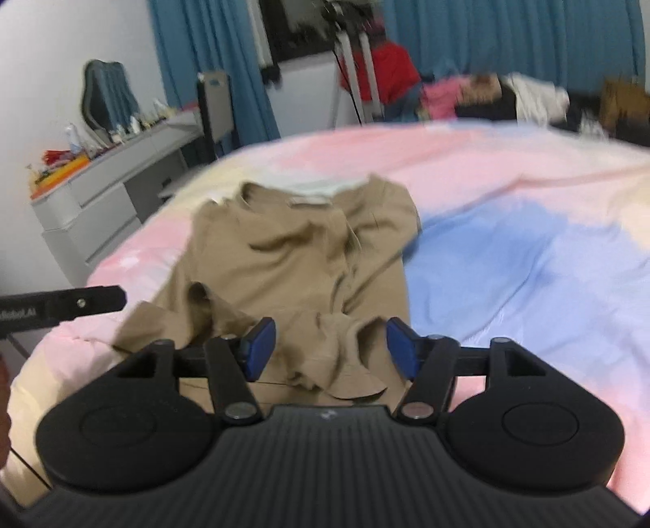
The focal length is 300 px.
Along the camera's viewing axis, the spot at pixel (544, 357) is 7.2 in out.
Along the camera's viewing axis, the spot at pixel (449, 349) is 3.2 in out.
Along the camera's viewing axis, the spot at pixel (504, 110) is 36.6 in out.
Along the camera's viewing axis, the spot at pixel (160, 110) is 56.4 in out.
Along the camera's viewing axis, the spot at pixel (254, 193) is 16.9 in out.
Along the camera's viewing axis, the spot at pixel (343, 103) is 61.1 in out.
